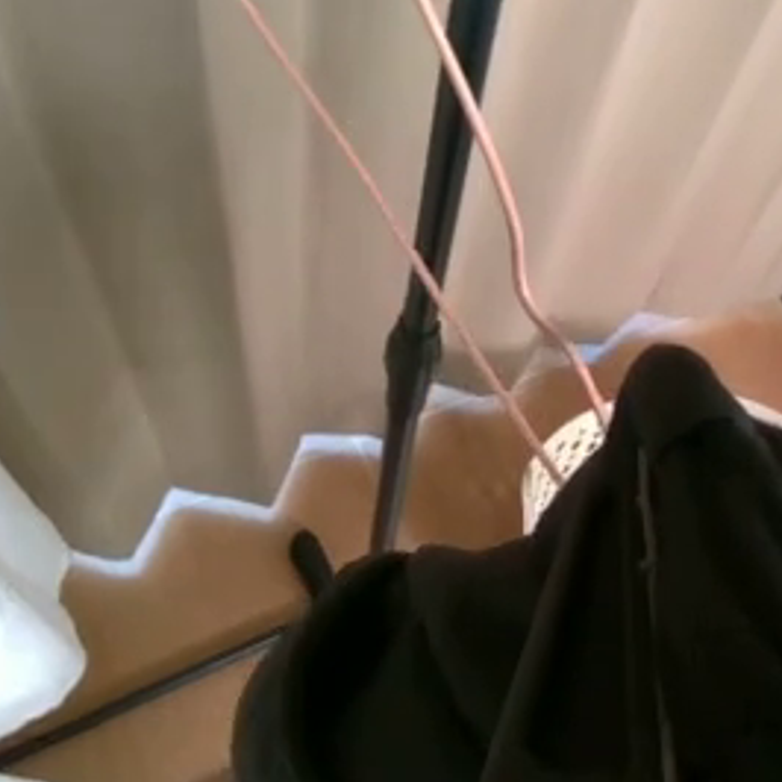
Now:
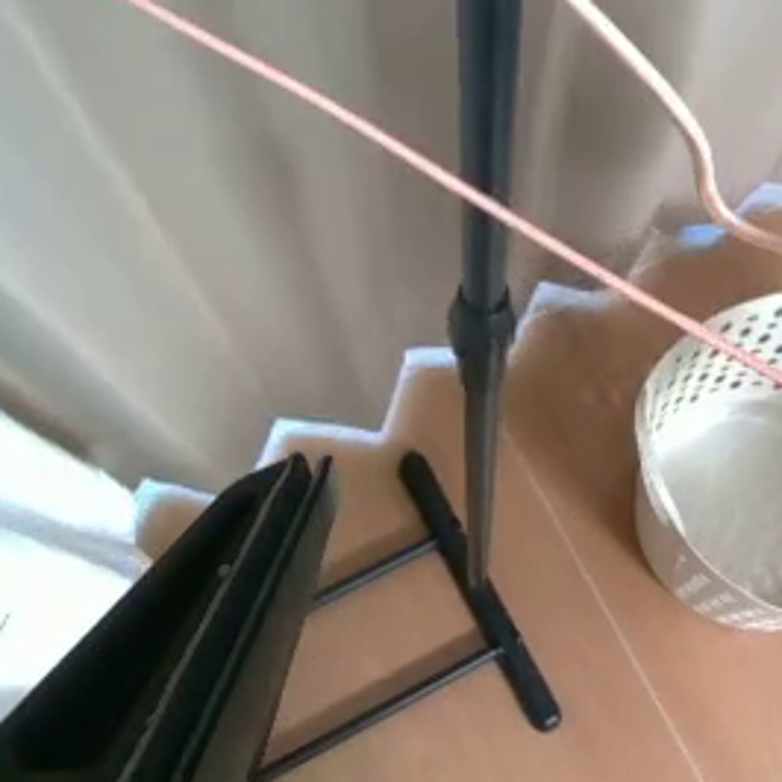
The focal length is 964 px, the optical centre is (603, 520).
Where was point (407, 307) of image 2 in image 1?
[306, 395]
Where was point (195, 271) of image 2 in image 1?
[122, 341]
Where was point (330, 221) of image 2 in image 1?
[253, 305]
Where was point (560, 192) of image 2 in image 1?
[458, 299]
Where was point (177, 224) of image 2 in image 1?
[114, 294]
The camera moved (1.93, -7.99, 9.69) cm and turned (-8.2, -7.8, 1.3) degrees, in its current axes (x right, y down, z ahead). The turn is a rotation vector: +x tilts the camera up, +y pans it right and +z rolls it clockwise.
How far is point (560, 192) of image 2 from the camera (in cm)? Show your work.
Same point in image 1: (458, 299)
Lens distortion: small
Without the rotation = (458, 299) rotated by (8.2, 7.8, -1.3) degrees = (580, 153)
Shift in y = 153 - 192 = -39 px
Pixels from centre = 153 - 520 = -367 px
Depth = (focal length * move down - pixels from centre * move ahead) / shift = (964 * (-7.99) - (-367) * 9.69) / (-39) = (-7702.36 - (-3556.23)) / (-39) = -4146.13 / (-39) = 106.3 cm
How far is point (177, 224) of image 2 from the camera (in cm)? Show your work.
Same point in image 1: (114, 294)
Lens distortion: small
Without the rotation = (114, 294) rotated by (8.2, 7.8, -1.3) degrees = (246, 170)
Shift in x = 246 - 177 = 69 px
Pixels from centre = 246 - 603 = -357 px
Depth = (focal length * move right - pixels from centre * move ahead) / shift = (964 * 1.93 - (-357) * 9.69) / 69 = (1860.52 - (-3459.33)) / 69 = 5319.85 / 69 = 77.1 cm
